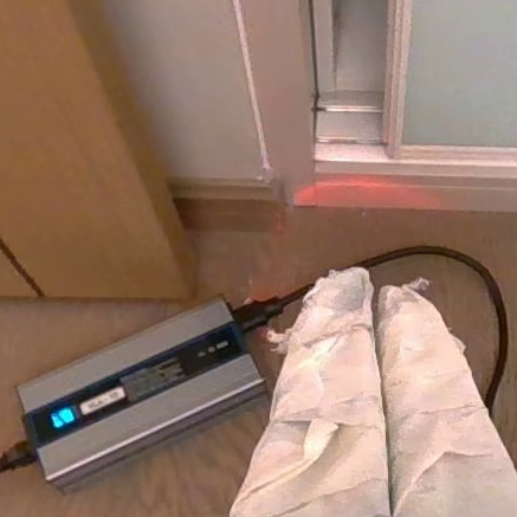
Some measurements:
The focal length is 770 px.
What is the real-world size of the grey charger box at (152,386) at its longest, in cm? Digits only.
22.2
